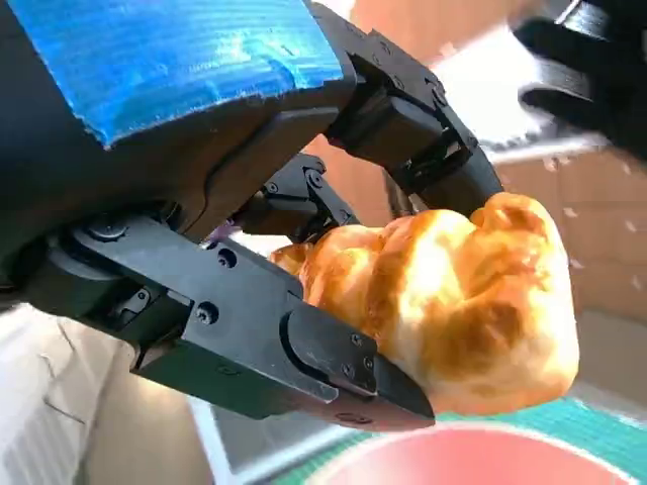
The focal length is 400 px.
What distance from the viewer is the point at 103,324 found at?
0.07m

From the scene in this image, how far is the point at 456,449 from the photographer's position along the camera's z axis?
0.27 meters

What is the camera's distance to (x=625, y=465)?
31.3cm

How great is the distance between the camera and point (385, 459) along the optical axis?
0.872ft

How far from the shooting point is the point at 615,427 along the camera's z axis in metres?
0.35

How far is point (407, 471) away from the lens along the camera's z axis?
266mm

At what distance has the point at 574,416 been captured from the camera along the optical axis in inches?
14.80

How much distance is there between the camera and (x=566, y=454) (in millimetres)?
227
